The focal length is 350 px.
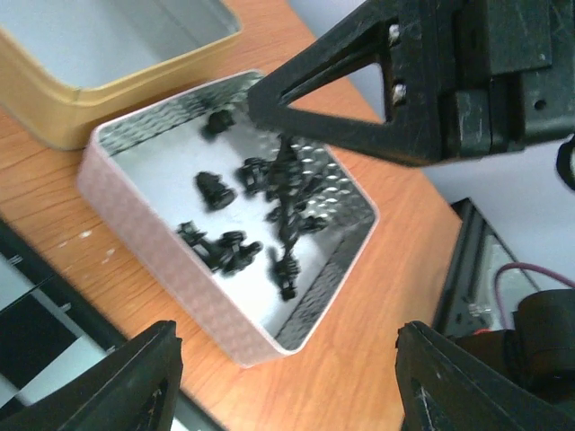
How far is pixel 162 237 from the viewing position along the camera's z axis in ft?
0.637

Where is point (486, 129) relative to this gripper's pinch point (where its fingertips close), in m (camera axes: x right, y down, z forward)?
(0.058, -0.060, 0.007)

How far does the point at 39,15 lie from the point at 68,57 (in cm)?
3.7

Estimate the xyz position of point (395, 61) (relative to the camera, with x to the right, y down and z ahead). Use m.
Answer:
(0.039, -0.055, 0.124)

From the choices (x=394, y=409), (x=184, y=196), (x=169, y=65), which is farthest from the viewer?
(x=394, y=409)

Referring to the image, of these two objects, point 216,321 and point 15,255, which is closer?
point 15,255

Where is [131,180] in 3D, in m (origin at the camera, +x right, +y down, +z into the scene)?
(-0.104, -0.025, 0.239)

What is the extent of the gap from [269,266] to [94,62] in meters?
0.205

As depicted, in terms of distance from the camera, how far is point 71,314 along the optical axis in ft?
0.570

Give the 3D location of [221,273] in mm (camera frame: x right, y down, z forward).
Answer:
(-45, 40, 249)

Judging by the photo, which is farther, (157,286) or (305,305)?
(305,305)

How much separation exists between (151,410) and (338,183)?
0.267 metres

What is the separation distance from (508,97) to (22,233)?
0.754 feet

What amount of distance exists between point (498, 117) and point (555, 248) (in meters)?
0.589

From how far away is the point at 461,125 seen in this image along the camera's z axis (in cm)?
10.3

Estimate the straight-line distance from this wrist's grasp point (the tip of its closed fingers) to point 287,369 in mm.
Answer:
172

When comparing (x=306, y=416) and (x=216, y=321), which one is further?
(x=306, y=416)

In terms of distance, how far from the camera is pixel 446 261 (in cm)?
45.0

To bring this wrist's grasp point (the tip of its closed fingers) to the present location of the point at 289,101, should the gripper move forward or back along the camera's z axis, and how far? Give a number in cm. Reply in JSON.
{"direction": "forward", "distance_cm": 6.1}

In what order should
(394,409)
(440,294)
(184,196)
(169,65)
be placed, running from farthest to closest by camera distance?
(440,294) > (394,409) > (184,196) > (169,65)

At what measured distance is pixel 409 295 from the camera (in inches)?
14.70

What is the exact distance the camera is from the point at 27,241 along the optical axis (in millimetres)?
177

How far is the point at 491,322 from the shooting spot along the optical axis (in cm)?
43.7

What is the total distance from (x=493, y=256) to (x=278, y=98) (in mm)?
516

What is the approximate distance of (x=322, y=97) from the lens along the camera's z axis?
440 millimetres

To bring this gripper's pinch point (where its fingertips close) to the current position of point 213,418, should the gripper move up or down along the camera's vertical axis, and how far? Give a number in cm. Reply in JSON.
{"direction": "down", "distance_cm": 7.7}

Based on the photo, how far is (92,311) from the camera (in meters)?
0.180
